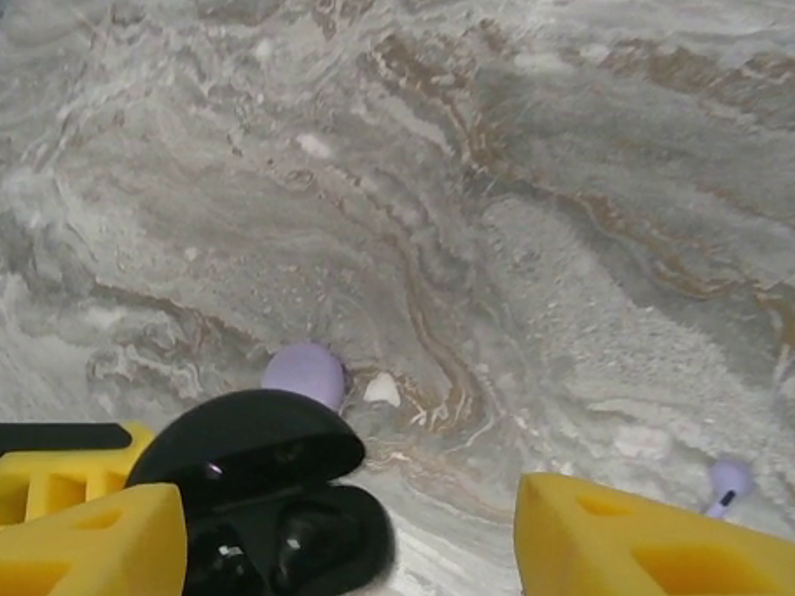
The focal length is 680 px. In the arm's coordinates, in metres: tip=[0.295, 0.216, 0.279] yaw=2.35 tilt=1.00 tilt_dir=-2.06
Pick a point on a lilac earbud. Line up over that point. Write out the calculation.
Lilac earbud: pixel (725, 483)
Where the gripper would land: (603, 578)
Offset right in the image ≈ 0.058 m
Offset up in the image ≈ 0.036 m
Image right, in the arm's axes = (cos(yaw), sin(yaw)) = (cos(2.35), sin(2.35)) = (-0.703, 0.711)
Image up, in the arm's axes = (-sin(yaw), cos(yaw)) = (-0.711, -0.703)
Move = offset right × image right + offset up × image up = 0.058 × (-0.703, 0.711) + 0.036 × (-0.711, -0.703) = (-0.066, 0.016) m
Target = tip + move = (0.295, 0.216) + (-0.066, 0.016) = (0.229, 0.232) m
Length of the move = √((-0.066)² + 0.016²) = 0.068 m
Lined up before moving (within 0.02 m)? 0.068 ≥ 0.02, so no
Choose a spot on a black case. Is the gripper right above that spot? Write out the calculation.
Black case: pixel (280, 525)
Where the gripper would land: (603, 578)
Offset right in the image ≈ -0.025 m
Offset up in the image ≈ 0.003 m
Image right, in the arm's axes = (cos(yaw), sin(yaw)) = (cos(2.35), sin(2.35)) = (-0.703, 0.711)
Image up, in the arm's axes = (-sin(yaw), cos(yaw)) = (-0.711, -0.703)
Move = offset right × image right + offset up × image up = -0.025 × (-0.703, 0.711) + 0.003 × (-0.711, -0.703) = (0.015, -0.020) m
Target = tip + move = (0.295, 0.216) + (0.015, -0.020) = (0.310, 0.196) m
Length of the move = √(0.015² + (-0.020)²) = 0.025 m
Lined up (within 0.02 m)? 0.025 ≥ 0.02, so no
